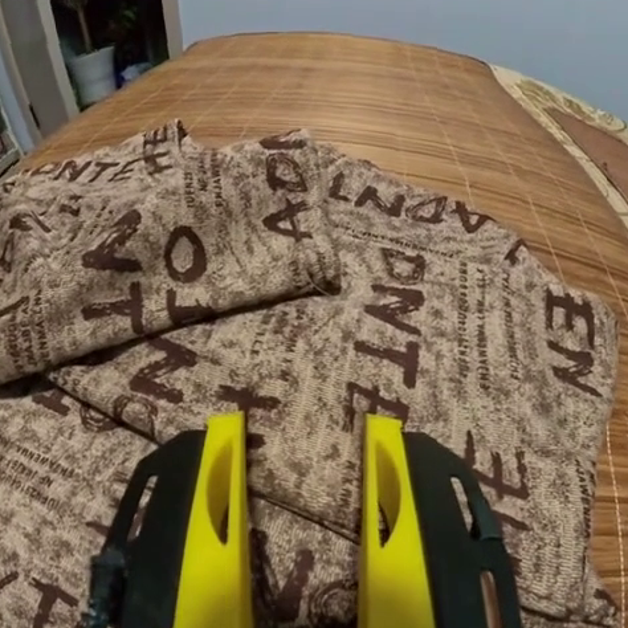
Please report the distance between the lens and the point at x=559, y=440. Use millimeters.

161

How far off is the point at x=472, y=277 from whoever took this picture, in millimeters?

238

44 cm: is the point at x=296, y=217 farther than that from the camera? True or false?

false

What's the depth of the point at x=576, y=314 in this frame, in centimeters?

21.3

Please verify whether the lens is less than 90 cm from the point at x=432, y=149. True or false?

true

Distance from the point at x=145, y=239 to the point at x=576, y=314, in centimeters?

26.8

